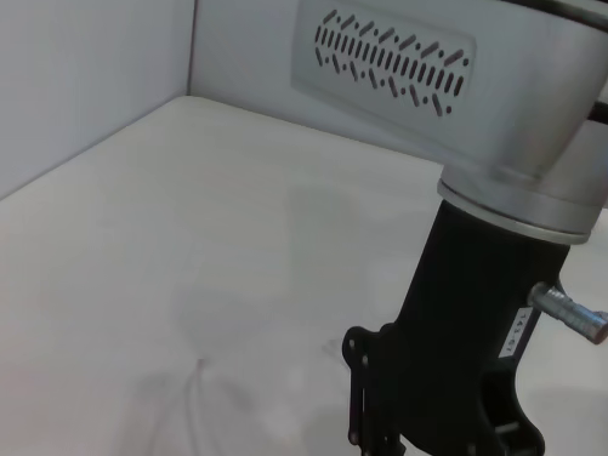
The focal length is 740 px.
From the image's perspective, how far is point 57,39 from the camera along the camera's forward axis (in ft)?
1.82

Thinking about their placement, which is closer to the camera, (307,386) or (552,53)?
(552,53)

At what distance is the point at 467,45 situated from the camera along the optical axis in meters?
0.20

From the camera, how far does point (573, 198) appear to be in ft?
0.72

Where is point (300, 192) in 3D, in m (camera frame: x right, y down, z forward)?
(-0.003, -0.032, 0.666)

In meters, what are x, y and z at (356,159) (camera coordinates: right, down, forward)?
(0.053, -0.070, 0.754)

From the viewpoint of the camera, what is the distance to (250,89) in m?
0.80

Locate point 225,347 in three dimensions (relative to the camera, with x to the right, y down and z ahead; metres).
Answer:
(-0.049, 0.075, 0.459)

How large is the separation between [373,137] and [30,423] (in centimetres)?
50.3

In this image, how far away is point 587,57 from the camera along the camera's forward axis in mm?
193

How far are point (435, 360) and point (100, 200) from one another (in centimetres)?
39.7

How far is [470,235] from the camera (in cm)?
23.6

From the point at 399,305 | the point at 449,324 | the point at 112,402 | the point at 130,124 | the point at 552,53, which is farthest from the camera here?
the point at 130,124

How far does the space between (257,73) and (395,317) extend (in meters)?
0.37

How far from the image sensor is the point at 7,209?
55.2 cm

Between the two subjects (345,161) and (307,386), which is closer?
(307,386)

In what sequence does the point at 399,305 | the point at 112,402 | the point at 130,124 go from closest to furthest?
the point at 112,402, the point at 399,305, the point at 130,124

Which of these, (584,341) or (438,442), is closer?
(438,442)

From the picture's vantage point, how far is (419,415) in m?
0.27

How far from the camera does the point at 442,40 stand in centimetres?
20.7

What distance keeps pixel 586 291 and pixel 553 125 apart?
43.9cm

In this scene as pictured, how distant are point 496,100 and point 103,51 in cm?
49.4

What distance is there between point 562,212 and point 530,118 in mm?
36
